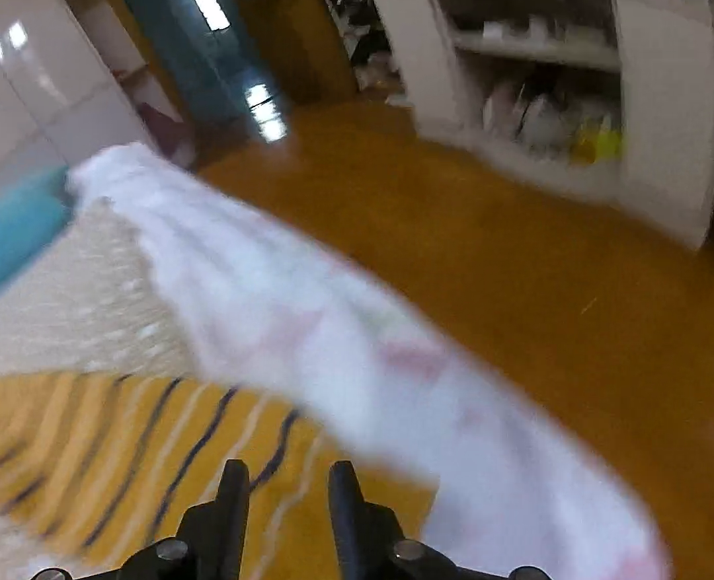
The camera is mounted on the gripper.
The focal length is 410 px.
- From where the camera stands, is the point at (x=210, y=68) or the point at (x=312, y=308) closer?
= point at (x=312, y=308)
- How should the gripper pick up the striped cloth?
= Pinch a loose edge and lift gently.
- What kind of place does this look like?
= It looks like a bedroom with a glossy brown floor and open shelves along one side.
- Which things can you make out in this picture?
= I can see a yellow striped cloth, a white cloth with pink patches, a teal cushion-like item, a beige textured cover and shelves holding assorted items.
